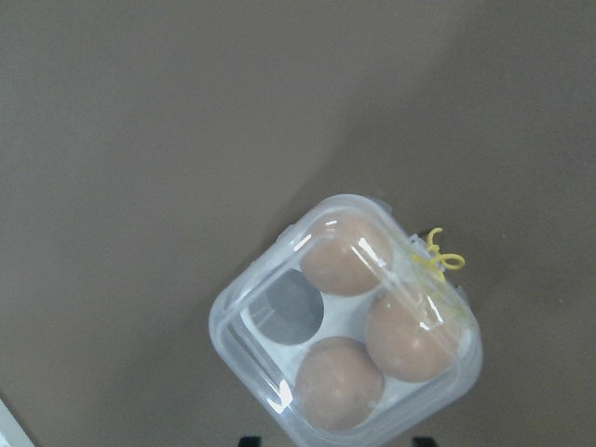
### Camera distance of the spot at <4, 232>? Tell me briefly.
Roughly 34.0 centimetres from the viewpoint.

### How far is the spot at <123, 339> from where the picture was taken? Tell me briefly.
31.0 centimetres.

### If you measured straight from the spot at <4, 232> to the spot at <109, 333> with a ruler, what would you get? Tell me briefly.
Around 12.3 centimetres.

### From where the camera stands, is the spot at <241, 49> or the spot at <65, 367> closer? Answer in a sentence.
The spot at <241, 49> is closer to the camera.

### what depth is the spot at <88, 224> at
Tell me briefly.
Roughly 31.0 centimetres.

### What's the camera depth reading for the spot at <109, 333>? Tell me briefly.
Estimated at 31.4 centimetres.

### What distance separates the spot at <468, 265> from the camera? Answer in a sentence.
I'd say 22.4 centimetres.

